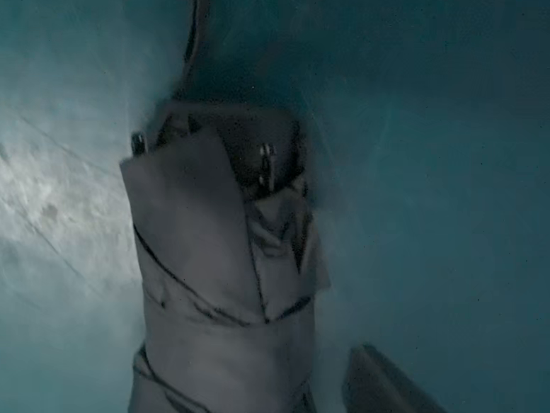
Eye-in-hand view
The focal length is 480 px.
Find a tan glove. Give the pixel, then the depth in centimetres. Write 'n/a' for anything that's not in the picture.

n/a

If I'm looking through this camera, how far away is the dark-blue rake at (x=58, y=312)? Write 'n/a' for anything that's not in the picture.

n/a

So how far away from us is the black umbrella at (x=222, y=287) in this picture? Write 'n/a' for anything that's not in the picture.

15.5 centimeters.

